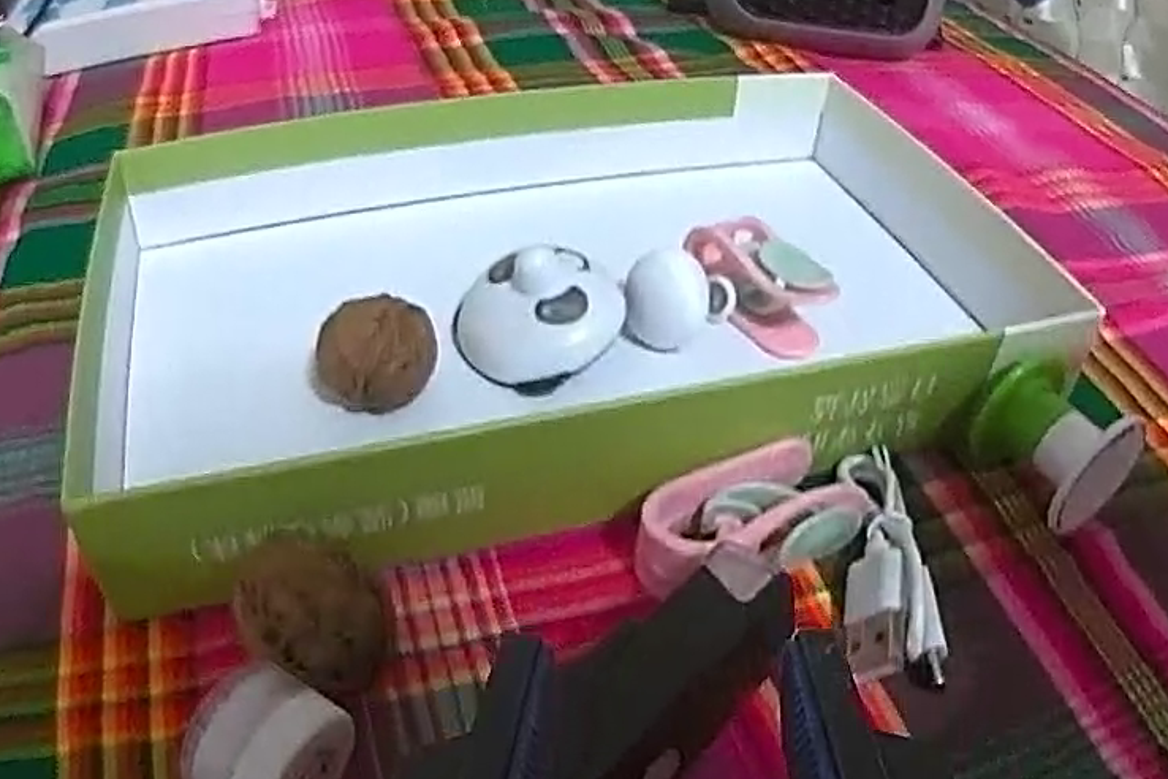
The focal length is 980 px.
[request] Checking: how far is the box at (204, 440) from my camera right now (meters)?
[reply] 0.214 metres.
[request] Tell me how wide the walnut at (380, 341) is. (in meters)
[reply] 0.029 metres.
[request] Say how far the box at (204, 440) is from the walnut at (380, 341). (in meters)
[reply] 0.050 metres.
